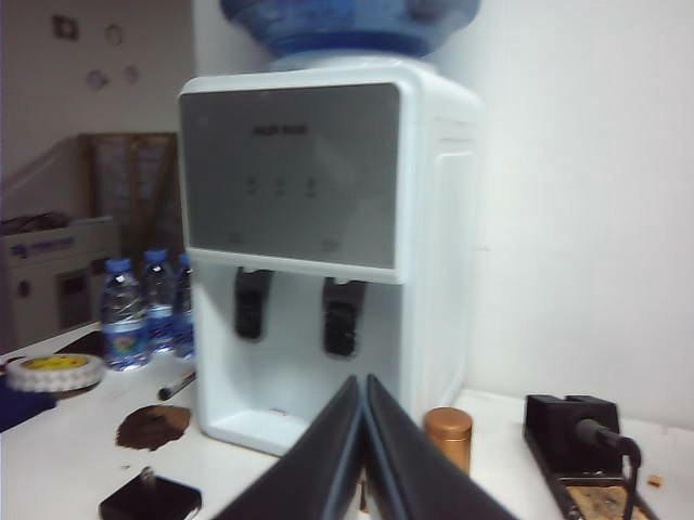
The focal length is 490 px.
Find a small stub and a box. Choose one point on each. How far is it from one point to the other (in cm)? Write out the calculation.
Small stub: at (146, 476), depth ≈ 45.7 cm
Box: at (150, 501), depth ≈ 43.1 cm
Difference in the image plane ≈ 1.7 cm
Depth difference = 45.7 − 43.1 = 2.6 cm
Straight-line distance = √(difference in the image plane² + depth difference²) = √(1.7² + 2.6²) = 3.1 cm
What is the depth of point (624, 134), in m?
0.55
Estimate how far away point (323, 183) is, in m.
0.41
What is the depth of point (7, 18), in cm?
176.9
